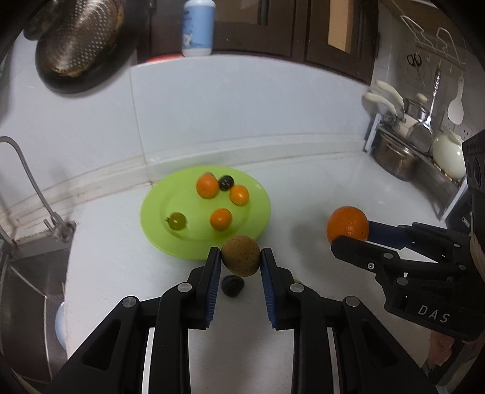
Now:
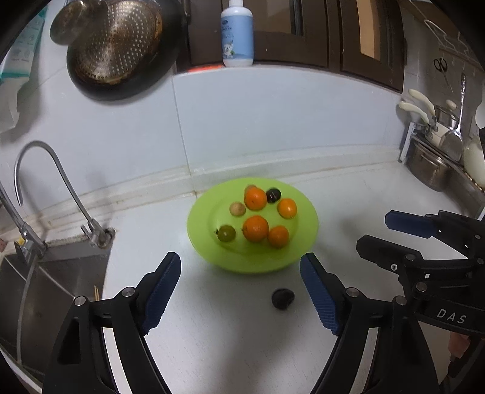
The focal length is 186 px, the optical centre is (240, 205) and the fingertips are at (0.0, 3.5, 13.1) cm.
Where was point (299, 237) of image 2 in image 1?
[250, 223]
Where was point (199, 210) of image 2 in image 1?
[152, 199]
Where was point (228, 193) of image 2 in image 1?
[182, 181]
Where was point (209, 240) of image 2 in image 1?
[161, 228]
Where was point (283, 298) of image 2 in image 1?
[233, 285]
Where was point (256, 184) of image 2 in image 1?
[211, 172]
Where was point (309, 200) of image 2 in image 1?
[263, 188]
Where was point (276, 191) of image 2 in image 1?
[229, 179]
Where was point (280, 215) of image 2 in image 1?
[232, 202]
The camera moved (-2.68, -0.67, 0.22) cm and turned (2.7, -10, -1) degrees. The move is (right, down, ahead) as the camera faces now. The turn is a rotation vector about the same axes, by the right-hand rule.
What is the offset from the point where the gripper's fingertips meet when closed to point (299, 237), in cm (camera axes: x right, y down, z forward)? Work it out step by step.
Same point in image 1: (250, 223)
Lens distortion: too large to triangulate
Depth ≈ 27.4 cm
Right of the camera ≈ 9.1 cm
Down from the camera ≈ 4.9 cm
Offset = (right, down, depth) - fingertips = (9.1, 4.9, 27.4) - (0.0, 3.5, 13.1) = (9.1, 1.4, 14.3) cm
Between the fingers? no
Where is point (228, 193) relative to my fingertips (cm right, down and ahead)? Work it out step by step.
Same point in image 1: (182, 181)
Lens distortion: too large to triangulate
Depth ≈ 36.4 cm
Right of the camera = (x - centre x) × depth / focal length = (228 - 240) × 36.4 / 186 = -2.3 cm
Down from the camera = (y - centre y) × depth / focal length = (193 - 205) × 36.4 / 186 = -2.3 cm
Offset = (right, down, depth) - fingertips = (-2.3, -2.3, 36.4) - (0.0, 3.5, 13.1) = (-2.3, -5.8, 23.3) cm
Between the fingers? no
